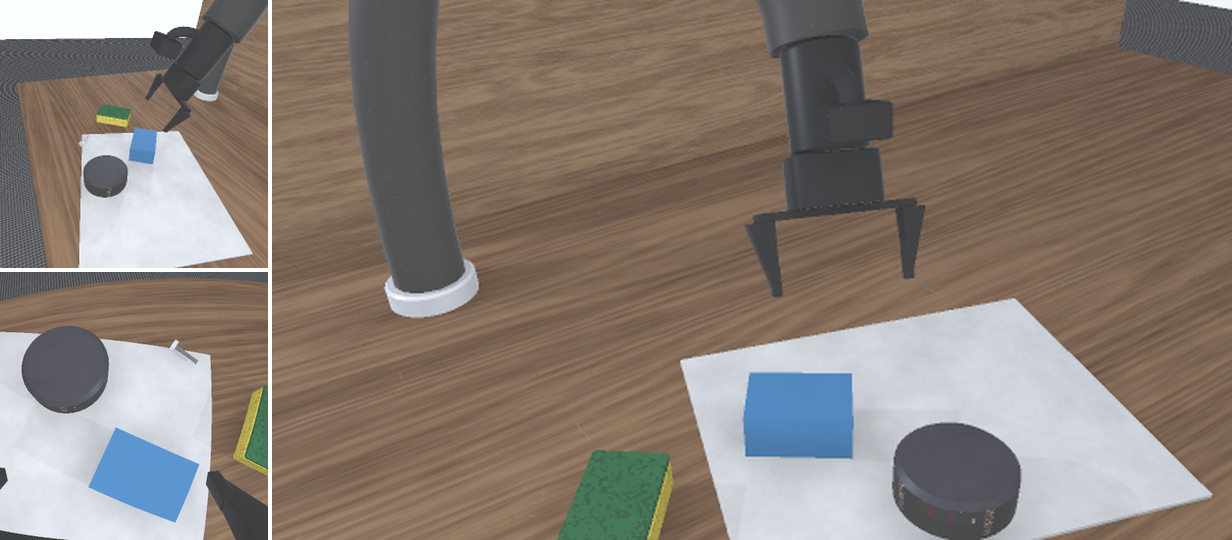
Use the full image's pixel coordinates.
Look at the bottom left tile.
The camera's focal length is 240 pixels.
the bolt at pixel <181, 352> distance from viewpoint = 26.2 cm.
the block at pixel <143, 475> distance from viewpoint = 19.5 cm.
the sponge at pixel <267, 432> distance from viewpoint = 23.1 cm.
the can at pixel <65, 369> distance from viewpoint = 21.2 cm.
